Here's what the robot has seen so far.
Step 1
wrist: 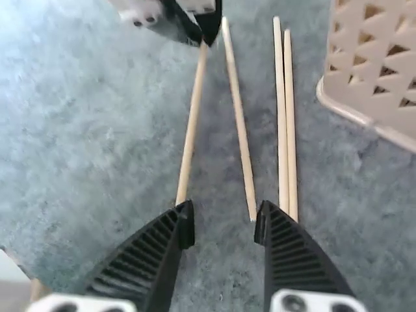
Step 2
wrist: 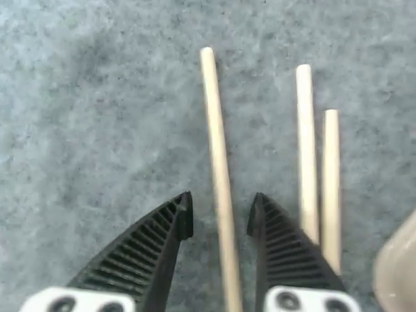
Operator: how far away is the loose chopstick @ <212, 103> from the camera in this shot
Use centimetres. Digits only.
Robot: 15.4
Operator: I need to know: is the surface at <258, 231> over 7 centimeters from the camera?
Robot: yes
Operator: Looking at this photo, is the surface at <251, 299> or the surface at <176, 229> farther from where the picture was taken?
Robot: surface at <251, 299>
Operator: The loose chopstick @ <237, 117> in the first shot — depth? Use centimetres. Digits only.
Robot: 22.7
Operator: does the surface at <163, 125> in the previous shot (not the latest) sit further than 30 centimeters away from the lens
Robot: no
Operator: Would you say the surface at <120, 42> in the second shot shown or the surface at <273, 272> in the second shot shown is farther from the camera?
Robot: surface at <120, 42> in the second shot shown
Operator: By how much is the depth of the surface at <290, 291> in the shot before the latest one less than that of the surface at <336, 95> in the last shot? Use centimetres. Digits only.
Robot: 7.4
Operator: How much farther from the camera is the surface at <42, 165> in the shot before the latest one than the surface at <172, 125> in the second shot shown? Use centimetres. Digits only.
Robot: 9.3
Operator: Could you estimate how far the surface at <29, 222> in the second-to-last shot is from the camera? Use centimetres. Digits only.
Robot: 23.8
